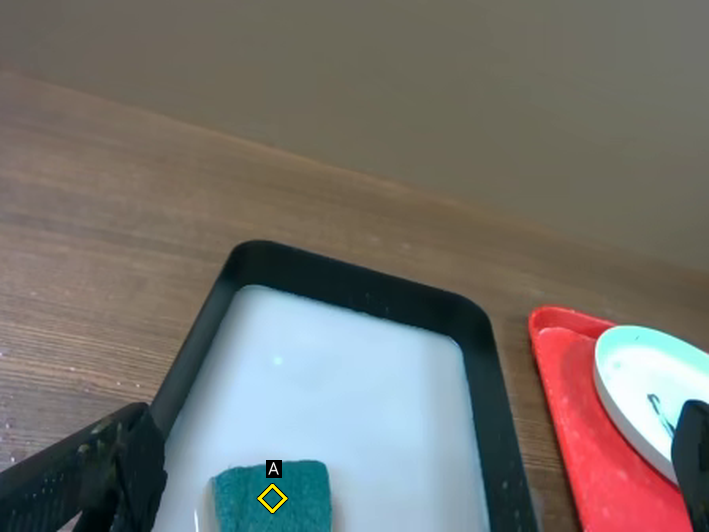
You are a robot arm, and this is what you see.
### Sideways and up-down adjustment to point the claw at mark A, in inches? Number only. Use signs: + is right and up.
-2.4, -4.5

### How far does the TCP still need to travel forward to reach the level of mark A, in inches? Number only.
2.9

